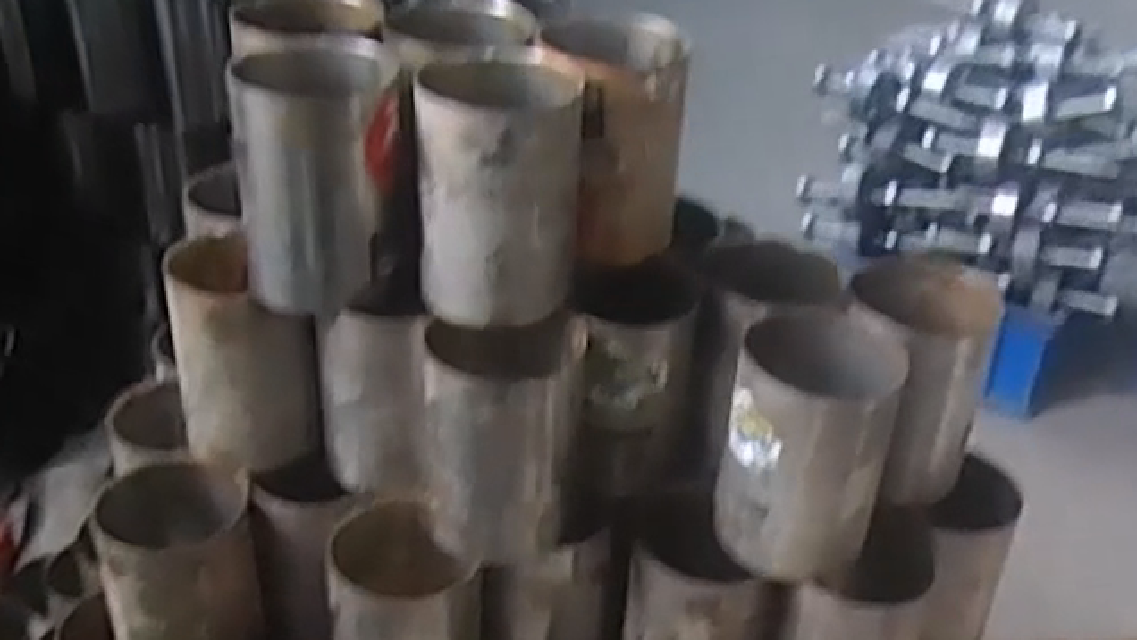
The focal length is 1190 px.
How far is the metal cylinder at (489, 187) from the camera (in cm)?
68.5
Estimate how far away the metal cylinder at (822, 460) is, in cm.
70.4
